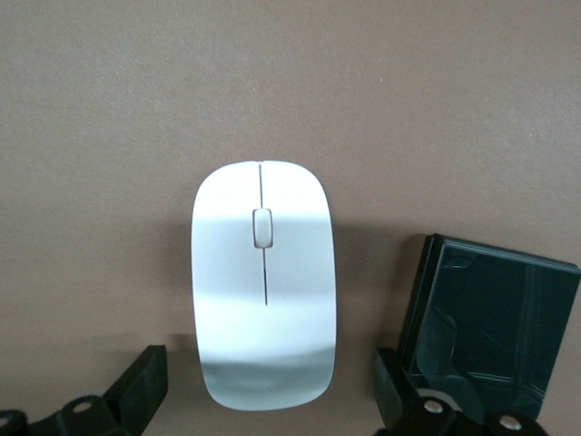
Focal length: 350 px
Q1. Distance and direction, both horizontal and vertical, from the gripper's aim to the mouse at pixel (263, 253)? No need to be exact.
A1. 0.00 m left, 0.05 m up.

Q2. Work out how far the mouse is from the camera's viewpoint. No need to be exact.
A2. 0.15 m.

